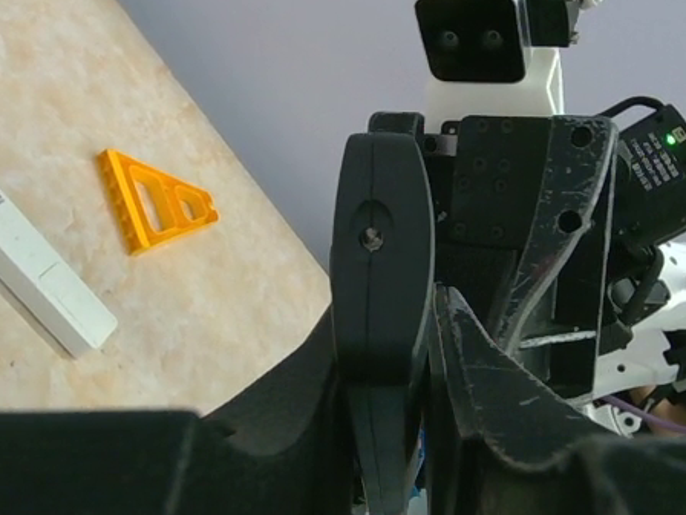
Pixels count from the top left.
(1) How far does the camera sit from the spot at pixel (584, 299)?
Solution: It's about 23.5 centimeters away.
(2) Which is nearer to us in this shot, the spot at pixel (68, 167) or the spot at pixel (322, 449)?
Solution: The spot at pixel (322, 449) is closest.
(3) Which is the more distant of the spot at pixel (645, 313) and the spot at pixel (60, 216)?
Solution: The spot at pixel (60, 216) is the more distant one.
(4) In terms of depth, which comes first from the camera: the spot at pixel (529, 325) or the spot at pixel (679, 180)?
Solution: The spot at pixel (529, 325), by the look of it.
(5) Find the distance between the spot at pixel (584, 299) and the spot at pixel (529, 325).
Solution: 2.8 centimeters or so.
